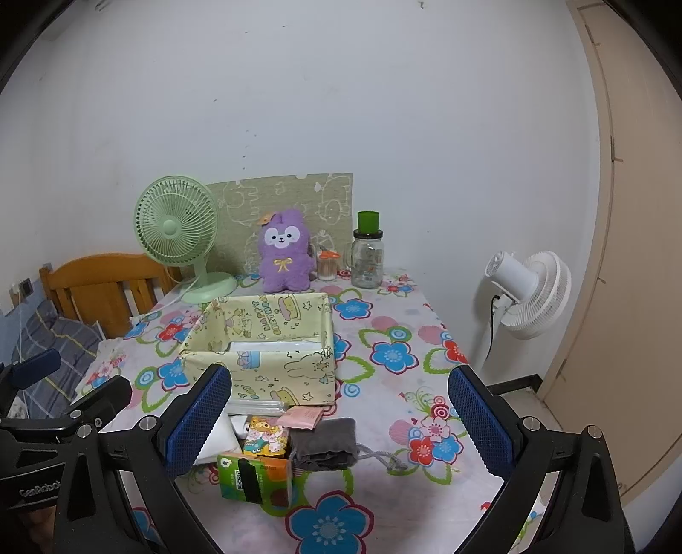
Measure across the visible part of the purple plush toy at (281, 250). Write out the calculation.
Real span ≈ 12.1 cm
Opposite edges: (260, 251), (307, 249)
Apparent span = √((307 − 260)² + (251 − 249)²) = 47 px
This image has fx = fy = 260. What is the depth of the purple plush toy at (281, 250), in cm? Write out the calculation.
Distance = focal length × real span ÷ apparent span = 260 × 12.1 ÷ 47 = 66.9 cm
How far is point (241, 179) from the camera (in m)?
0.649
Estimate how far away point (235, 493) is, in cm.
18.6
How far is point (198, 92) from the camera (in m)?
0.511
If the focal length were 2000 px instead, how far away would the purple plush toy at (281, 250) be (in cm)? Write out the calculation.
Distance = focal length × real span ÷ apparent span = 2000 × 12.1 ÷ 47 = 514.9 cm
